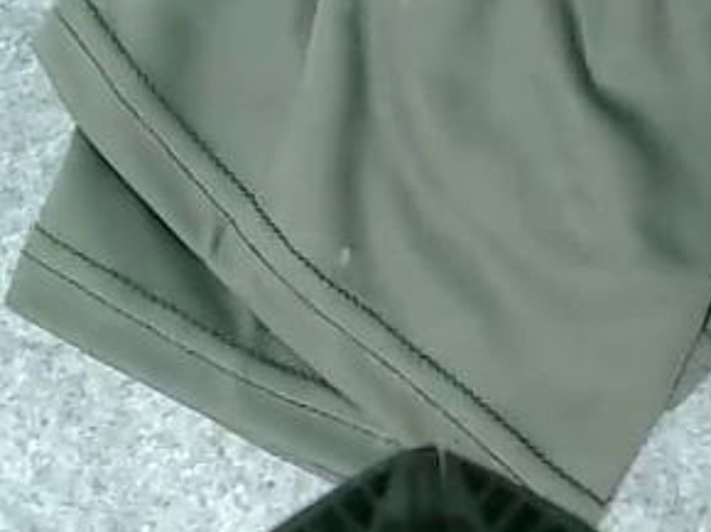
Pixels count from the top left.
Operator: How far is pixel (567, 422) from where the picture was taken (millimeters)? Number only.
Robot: 227
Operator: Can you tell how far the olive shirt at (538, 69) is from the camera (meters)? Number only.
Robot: 0.23
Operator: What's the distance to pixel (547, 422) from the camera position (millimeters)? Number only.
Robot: 229
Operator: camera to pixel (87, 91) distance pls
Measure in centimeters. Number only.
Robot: 25
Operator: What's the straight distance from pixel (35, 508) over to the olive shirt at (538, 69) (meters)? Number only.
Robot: 0.16
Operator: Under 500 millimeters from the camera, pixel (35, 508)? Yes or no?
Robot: Yes
